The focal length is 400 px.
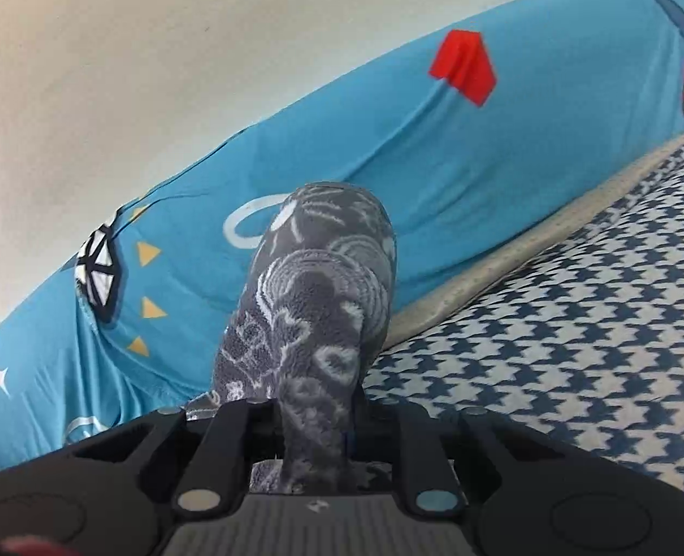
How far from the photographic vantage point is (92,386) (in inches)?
12.30

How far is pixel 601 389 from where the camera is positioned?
17.8 cm

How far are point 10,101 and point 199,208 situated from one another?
264 millimetres

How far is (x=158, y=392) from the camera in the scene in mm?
311

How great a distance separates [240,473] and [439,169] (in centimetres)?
25.7

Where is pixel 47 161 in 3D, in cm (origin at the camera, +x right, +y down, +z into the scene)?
(-29.6, -12.1, 31.8)

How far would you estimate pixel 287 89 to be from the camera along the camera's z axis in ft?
1.091

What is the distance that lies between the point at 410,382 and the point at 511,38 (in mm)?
272

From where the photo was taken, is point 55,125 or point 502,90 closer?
point 502,90

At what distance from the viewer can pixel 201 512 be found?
0.052 metres

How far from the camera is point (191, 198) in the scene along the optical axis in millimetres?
287

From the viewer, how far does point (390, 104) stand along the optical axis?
27.1 centimetres

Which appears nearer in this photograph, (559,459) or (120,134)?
(559,459)

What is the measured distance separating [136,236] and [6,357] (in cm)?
22.5

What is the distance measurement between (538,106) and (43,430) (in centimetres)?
56.5

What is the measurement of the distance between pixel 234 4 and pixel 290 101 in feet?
0.355

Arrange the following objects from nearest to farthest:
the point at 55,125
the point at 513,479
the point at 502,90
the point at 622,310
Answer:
the point at 513,479 → the point at 622,310 → the point at 502,90 → the point at 55,125

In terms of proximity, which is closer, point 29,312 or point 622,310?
point 622,310

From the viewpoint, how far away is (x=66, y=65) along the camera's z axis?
0.280 metres

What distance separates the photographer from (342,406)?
0.096 m

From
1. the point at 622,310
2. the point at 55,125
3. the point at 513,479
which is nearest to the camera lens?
the point at 513,479

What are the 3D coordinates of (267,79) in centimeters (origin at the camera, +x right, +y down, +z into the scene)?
(-6.4, -17.8, 32.7)

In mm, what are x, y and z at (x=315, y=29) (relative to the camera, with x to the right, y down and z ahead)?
(-20, -223, 312)
